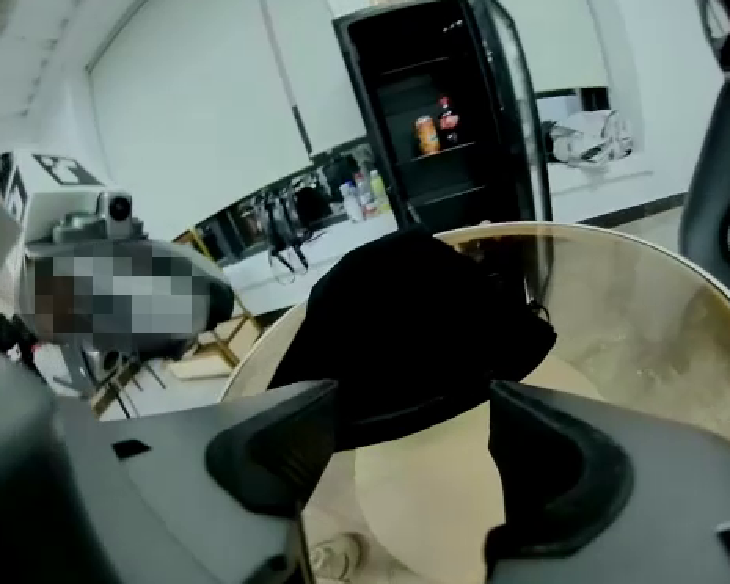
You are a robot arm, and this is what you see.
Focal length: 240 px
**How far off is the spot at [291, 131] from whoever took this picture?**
approximately 109.5 cm

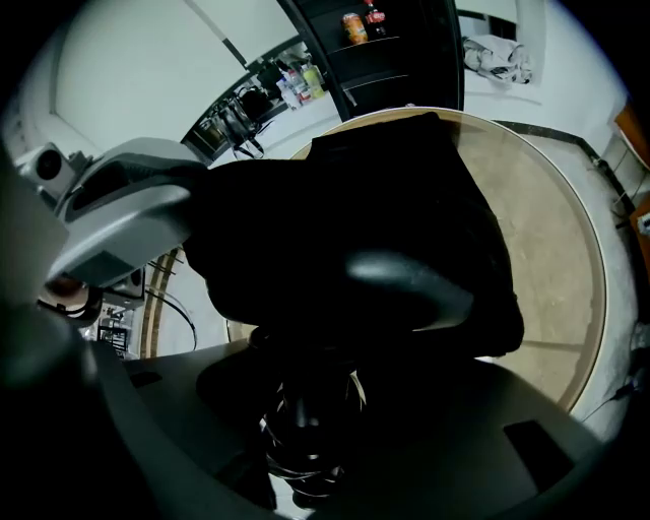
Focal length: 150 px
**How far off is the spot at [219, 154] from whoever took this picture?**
approximately 113.1 cm

